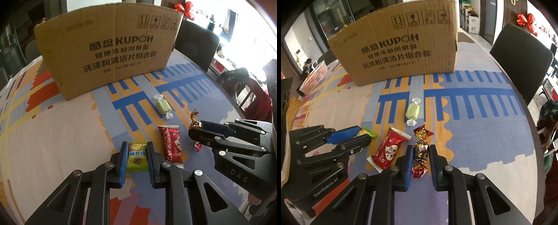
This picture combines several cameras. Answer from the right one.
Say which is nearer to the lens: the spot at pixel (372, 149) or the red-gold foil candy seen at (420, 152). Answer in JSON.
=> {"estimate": "red-gold foil candy seen at (420, 152)"}
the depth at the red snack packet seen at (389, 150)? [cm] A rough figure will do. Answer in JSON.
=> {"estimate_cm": 12}
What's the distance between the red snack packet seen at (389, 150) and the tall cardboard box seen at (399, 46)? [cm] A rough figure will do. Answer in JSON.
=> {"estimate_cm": 16}
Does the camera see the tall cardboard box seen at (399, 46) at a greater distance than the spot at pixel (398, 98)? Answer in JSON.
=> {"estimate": false}
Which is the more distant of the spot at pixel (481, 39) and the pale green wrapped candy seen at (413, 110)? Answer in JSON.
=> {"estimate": "spot at pixel (481, 39)"}
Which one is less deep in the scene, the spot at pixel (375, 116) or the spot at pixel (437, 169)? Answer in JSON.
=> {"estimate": "spot at pixel (437, 169)"}
